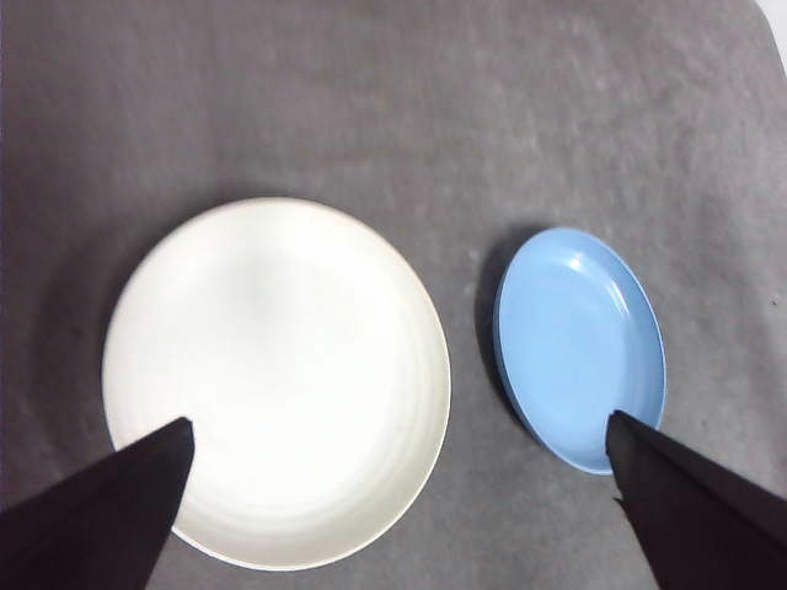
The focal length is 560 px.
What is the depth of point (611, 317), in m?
0.510
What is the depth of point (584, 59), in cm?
60.8
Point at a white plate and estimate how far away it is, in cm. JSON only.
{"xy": [277, 381], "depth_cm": 32.8}
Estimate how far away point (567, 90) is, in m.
0.574
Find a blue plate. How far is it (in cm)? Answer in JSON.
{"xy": [578, 344], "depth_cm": 47.8}
